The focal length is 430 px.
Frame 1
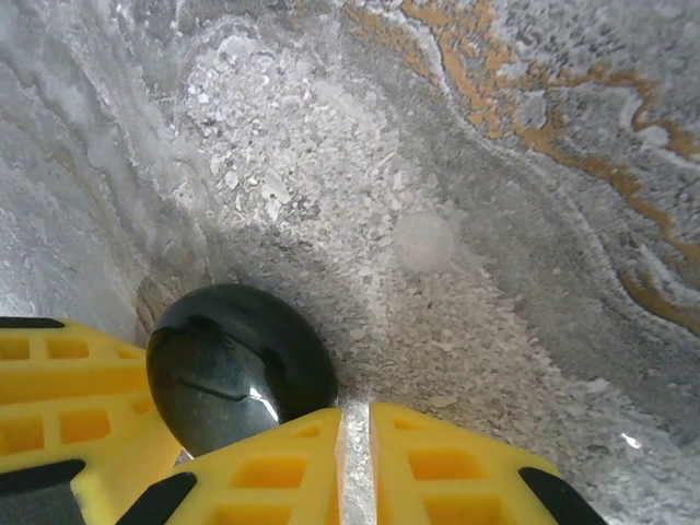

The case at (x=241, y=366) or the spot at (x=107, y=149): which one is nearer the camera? the case at (x=241, y=366)
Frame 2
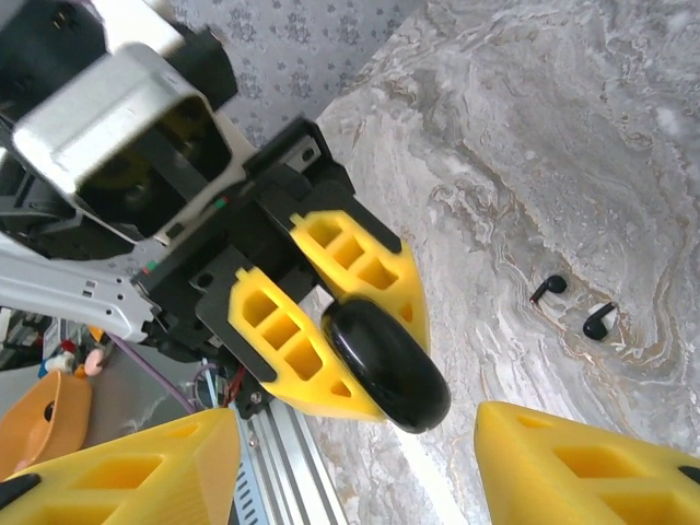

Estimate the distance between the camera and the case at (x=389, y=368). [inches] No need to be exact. 5 inches
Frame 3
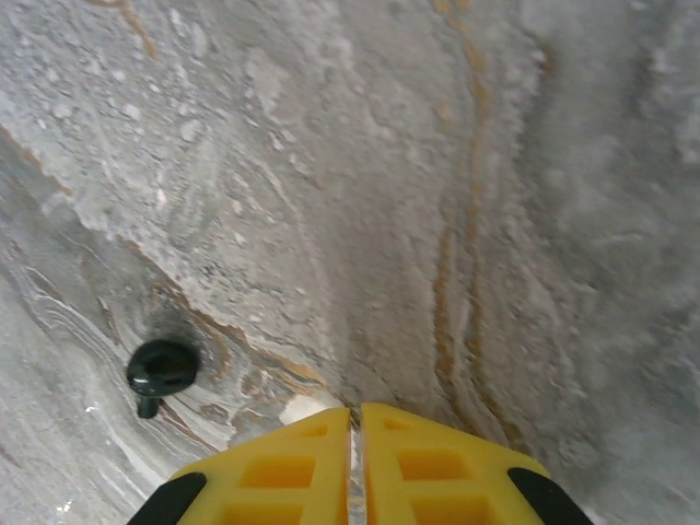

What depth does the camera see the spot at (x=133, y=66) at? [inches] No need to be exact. 3 inches
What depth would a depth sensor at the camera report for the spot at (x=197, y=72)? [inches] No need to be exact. 3 inches
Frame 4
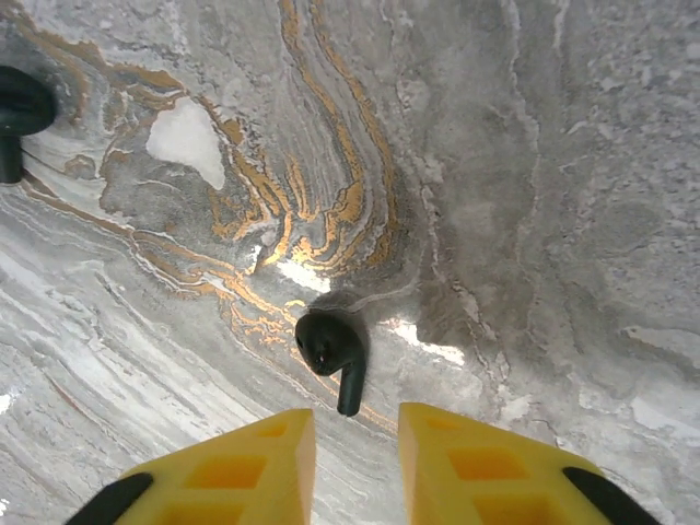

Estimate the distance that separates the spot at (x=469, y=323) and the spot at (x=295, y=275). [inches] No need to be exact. 2 inches
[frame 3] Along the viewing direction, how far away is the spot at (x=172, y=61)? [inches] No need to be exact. 3 inches
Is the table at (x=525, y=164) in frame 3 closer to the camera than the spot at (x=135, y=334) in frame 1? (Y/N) Y
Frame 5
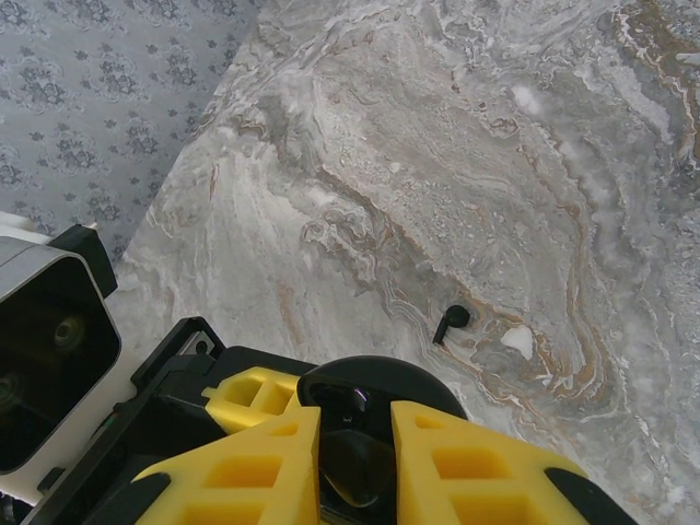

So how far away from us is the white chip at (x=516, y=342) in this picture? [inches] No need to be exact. 11 inches
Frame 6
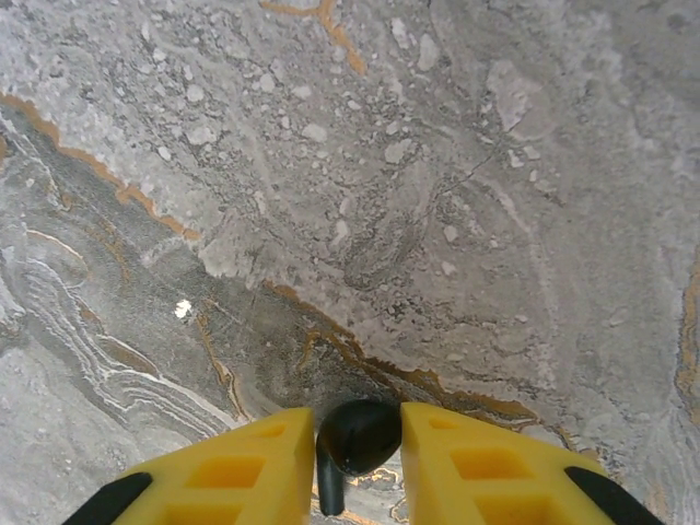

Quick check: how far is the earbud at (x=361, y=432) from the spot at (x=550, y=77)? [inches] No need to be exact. 3 inches
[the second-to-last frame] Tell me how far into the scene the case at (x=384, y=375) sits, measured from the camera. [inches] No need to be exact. 4 inches
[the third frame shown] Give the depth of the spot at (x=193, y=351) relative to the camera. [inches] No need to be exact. 4 inches
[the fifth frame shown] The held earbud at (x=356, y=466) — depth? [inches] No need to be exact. 4 inches
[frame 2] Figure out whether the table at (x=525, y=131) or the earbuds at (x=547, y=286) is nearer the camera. the earbuds
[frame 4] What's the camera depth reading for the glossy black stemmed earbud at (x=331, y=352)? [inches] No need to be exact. 4 inches
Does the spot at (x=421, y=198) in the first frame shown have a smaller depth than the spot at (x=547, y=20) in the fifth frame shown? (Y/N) Y
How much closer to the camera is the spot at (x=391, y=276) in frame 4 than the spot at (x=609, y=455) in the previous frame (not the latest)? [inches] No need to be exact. 5 inches
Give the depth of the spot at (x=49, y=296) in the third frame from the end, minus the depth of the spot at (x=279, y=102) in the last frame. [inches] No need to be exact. 2 inches
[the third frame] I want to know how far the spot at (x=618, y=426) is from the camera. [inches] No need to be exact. 3 inches
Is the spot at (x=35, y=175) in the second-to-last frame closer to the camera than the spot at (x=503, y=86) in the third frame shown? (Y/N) N
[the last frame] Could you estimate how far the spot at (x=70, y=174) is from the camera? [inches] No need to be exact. 4 inches
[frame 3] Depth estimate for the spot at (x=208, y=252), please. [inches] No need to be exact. 4 inches
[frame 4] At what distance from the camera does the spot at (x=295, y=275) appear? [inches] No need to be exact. 4 inches
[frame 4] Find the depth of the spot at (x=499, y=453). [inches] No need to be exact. 3 inches
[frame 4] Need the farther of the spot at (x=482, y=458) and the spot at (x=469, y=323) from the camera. the spot at (x=469, y=323)
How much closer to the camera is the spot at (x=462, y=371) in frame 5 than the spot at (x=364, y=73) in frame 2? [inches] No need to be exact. 15 inches
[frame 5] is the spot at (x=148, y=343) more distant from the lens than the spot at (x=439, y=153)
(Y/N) Y
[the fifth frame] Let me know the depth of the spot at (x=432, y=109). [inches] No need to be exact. 14 inches
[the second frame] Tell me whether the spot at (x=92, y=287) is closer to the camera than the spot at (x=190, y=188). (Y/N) N
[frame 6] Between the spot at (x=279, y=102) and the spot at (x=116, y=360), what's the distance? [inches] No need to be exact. 3 inches
